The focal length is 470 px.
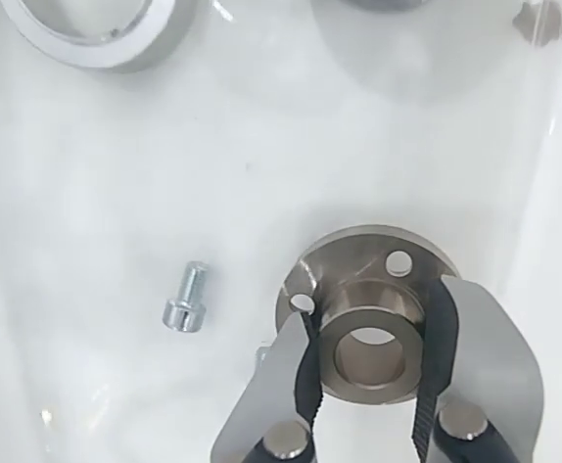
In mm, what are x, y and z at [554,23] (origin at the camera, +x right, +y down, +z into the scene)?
(77, -61, 127)

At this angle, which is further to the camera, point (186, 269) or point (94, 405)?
point (94, 405)

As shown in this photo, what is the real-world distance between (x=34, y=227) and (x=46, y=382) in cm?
6.1

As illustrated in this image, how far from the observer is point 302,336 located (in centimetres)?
11.2

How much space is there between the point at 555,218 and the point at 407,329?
70 millimetres

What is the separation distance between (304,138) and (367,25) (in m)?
0.037

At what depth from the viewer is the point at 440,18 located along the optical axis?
0.135m

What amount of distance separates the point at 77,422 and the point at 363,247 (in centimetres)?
14.4

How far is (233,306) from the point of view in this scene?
171mm

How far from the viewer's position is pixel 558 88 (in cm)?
13.1

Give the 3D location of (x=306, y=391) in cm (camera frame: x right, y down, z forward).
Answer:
(0.5, 3.6, 10.2)

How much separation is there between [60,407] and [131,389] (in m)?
0.031

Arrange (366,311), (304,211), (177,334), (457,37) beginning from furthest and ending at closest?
(177,334), (304,211), (457,37), (366,311)

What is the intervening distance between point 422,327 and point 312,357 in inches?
1.13

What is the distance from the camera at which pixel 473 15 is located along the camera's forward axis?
132 mm

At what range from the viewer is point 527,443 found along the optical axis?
0.079 meters

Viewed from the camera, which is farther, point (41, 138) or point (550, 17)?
point (41, 138)

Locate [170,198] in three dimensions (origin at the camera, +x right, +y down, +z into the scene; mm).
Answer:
(-35, -9, 165)

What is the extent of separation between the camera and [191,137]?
15.9cm

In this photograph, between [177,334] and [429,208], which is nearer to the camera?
[429,208]

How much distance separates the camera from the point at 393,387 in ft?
0.391

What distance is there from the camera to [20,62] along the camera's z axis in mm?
163

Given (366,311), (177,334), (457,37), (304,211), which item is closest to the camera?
(366,311)
